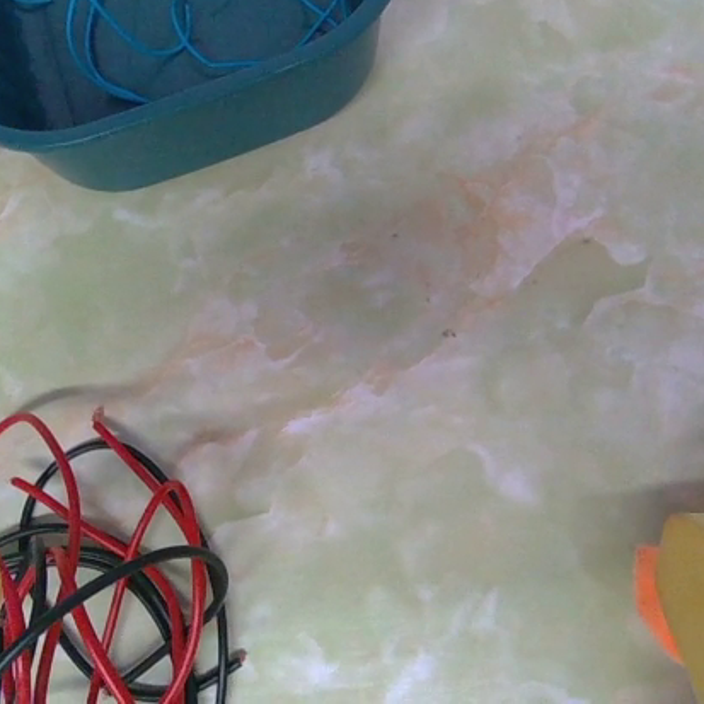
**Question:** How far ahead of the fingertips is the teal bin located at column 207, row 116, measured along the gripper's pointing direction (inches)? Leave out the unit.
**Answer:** 5.9

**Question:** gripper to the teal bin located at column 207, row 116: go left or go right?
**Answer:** left

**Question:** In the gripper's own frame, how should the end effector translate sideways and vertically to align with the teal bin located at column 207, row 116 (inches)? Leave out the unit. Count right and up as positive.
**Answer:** (-1.4, 1.4)

